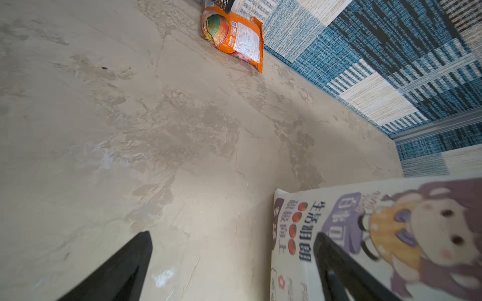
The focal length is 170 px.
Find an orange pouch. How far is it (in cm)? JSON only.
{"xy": [233, 33], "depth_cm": 33.9}
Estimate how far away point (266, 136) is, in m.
0.341
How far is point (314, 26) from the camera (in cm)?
41.1
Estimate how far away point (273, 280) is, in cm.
21.0
